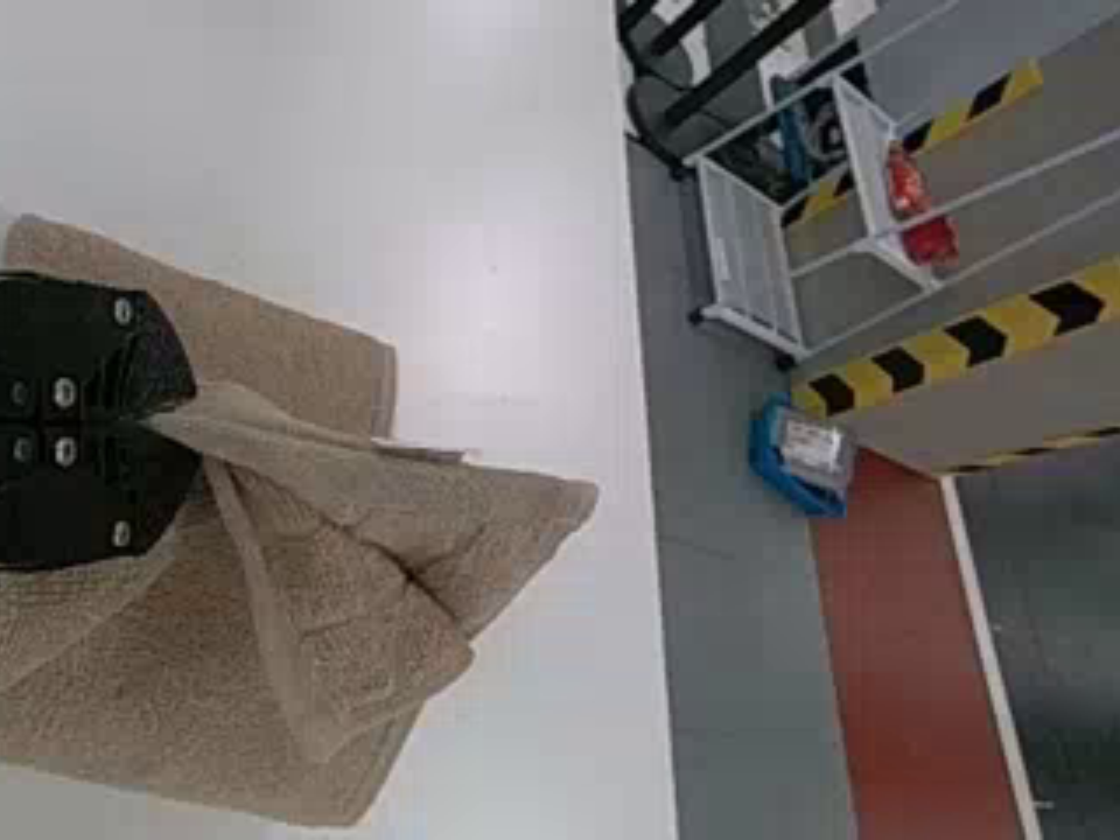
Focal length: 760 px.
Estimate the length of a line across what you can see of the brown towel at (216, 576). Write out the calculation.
True size ≈ 20.8 cm
Edges: (130, 786), (321, 323)
Apparent size = √((321 - 130)² + (786 - 323)²) = 501 px
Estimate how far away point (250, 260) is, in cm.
38.4
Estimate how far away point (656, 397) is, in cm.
189.7
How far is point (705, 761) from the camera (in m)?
1.584
